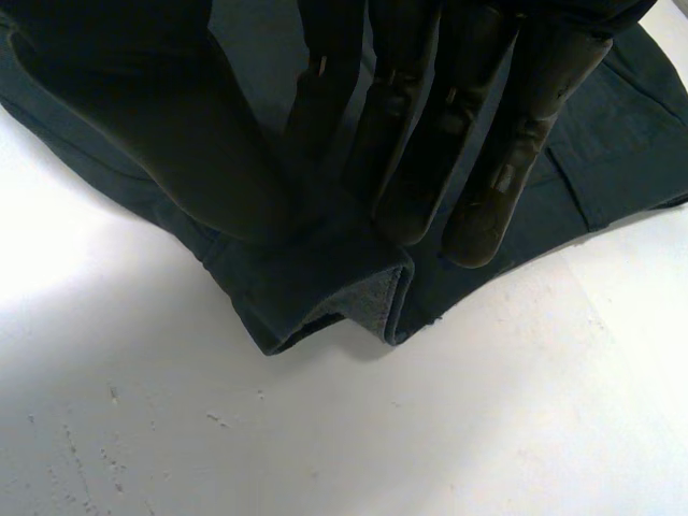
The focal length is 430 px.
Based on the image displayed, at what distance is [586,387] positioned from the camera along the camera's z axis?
0.201 m

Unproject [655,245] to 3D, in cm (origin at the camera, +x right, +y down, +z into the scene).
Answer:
(20.4, -0.6, 27.2)

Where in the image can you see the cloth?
(323, 284)

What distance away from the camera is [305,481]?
5.44 inches

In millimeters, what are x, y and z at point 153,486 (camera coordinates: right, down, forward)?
(-55, 69, 124)

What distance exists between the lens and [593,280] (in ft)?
0.767

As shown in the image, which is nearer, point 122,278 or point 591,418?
point 122,278

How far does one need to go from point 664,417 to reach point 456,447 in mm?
129

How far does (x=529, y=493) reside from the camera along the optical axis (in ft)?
0.549

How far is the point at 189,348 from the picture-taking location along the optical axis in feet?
0.462

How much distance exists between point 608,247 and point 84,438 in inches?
10.82

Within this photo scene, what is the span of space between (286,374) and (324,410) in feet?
0.060

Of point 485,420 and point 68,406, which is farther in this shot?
point 485,420

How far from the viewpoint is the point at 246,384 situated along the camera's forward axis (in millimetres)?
143

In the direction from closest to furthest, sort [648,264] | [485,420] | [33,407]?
[33,407] < [485,420] < [648,264]

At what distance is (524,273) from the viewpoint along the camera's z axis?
21.4 cm

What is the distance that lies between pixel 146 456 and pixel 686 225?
357 millimetres

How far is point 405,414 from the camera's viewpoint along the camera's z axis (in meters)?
0.160
